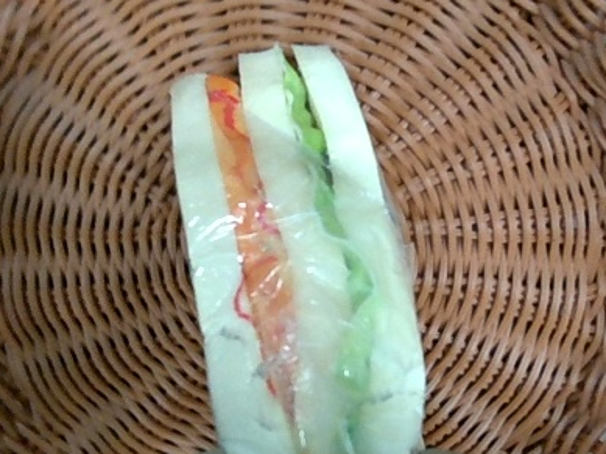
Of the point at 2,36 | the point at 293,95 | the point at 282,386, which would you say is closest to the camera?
the point at 282,386

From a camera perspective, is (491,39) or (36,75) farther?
(36,75)

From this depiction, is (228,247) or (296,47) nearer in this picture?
(228,247)

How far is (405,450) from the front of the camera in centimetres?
11.4

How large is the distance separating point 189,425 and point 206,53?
0.126 metres

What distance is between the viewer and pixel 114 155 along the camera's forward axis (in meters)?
0.210

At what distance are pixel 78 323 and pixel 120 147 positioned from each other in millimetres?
62

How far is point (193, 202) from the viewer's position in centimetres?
12.7

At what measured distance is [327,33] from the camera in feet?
0.656

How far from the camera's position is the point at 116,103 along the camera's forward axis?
0.683ft

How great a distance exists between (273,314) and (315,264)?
13 mm

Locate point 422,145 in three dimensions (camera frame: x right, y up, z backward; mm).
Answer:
(40, 27, -199)

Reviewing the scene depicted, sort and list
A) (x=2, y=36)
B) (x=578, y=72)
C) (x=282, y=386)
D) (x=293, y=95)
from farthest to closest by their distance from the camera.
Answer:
(x=2, y=36) → (x=578, y=72) → (x=293, y=95) → (x=282, y=386)

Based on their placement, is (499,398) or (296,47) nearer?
(296,47)

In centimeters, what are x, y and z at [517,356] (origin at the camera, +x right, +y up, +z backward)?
(7.3, -4.4, -19.8)

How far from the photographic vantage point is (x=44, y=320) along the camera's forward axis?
0.219 metres

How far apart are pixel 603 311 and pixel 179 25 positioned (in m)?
0.170

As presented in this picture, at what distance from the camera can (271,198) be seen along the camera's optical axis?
5.00 inches

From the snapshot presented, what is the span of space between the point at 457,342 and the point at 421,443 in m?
0.080

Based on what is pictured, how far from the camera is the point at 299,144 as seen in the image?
0.136 metres

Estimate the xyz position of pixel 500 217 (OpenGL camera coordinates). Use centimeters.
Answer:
(6.6, 0.3, -19.4)

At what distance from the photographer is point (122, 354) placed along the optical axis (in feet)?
0.707
